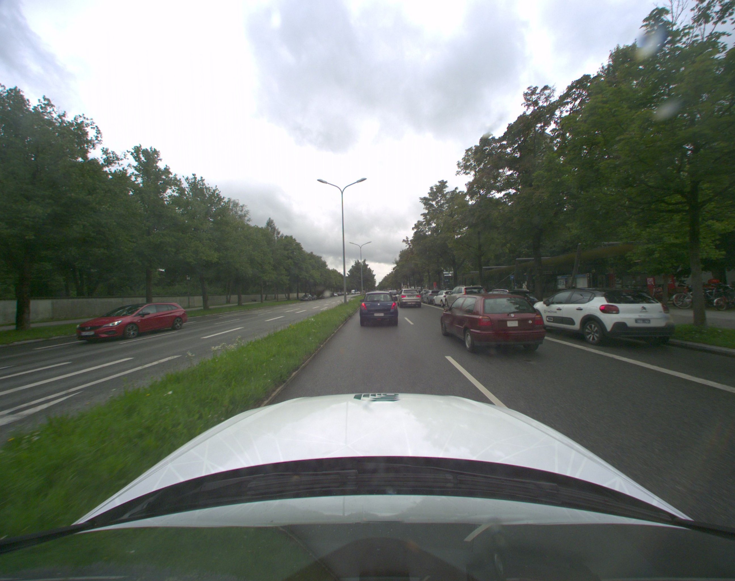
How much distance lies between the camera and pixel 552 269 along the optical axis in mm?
29981

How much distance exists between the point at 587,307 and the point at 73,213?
20.6m

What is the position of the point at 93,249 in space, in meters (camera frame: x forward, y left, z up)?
(20.89, 21.23, 2.96)

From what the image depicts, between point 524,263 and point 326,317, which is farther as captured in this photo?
point 524,263

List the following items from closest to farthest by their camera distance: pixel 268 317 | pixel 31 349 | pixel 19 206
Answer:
1. pixel 31 349
2. pixel 19 206
3. pixel 268 317

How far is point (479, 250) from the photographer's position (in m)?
21.1

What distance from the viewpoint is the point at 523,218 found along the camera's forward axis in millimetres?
13600

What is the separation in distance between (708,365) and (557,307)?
3.59 metres

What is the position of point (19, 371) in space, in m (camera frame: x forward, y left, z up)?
(6.56, 8.41, -1.94)

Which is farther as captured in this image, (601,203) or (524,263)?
(524,263)

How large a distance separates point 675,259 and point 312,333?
739 inches

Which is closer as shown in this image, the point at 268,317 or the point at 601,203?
the point at 601,203

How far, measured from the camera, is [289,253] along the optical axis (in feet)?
193

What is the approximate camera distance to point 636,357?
5.83m

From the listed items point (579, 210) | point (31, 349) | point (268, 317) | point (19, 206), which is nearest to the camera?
point (579, 210)

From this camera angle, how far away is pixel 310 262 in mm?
70507

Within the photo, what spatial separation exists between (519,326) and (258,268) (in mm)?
36773

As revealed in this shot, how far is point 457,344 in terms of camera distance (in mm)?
7558

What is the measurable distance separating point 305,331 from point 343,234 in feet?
49.6

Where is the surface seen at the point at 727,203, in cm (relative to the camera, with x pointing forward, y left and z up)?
(752, -970, 230)

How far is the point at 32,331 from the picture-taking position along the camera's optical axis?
1444 centimetres

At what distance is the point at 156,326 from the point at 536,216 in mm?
18470

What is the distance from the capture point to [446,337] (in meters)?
8.63
